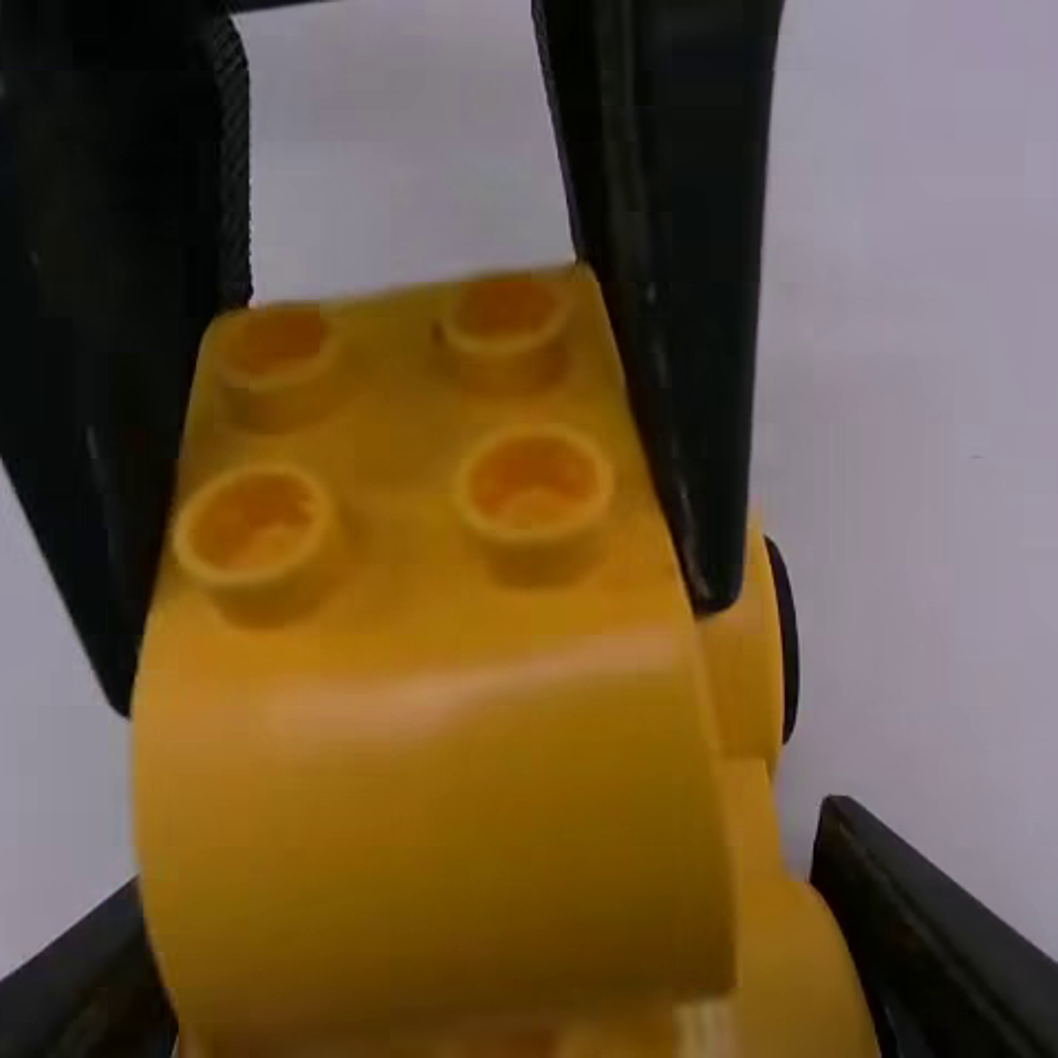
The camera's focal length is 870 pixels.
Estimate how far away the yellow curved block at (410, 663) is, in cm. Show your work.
True span ≈ 3.2 cm
Edge pixels: (136, 699), (693, 626)
Apparent span = sqrt((693 - 136)^2 + (699 - 626)^2) = 562 px
Depth = focal length * true span / apparent span = 870 * 3.2 / 562 = 5.0 cm
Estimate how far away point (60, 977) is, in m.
0.061
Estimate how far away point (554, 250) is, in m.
0.180
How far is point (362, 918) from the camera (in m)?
0.048
